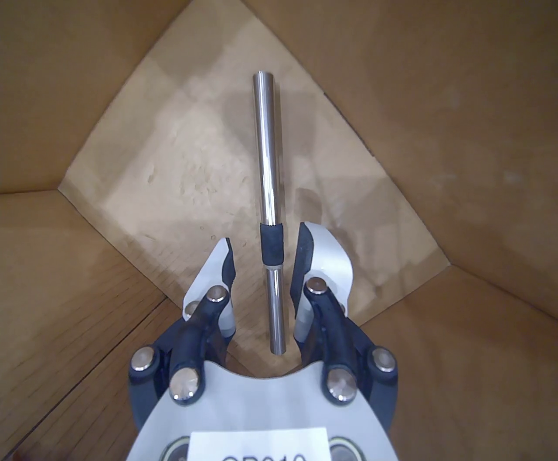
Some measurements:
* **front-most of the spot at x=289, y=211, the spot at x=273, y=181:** the spot at x=273, y=181
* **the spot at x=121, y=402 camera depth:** 125 millimetres
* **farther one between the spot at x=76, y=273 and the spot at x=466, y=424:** the spot at x=76, y=273
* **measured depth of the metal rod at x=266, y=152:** 148 millimetres
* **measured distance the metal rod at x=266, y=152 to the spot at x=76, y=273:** 168 millimetres
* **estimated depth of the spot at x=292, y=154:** 168 millimetres
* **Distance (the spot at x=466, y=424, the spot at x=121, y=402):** 189 millimetres
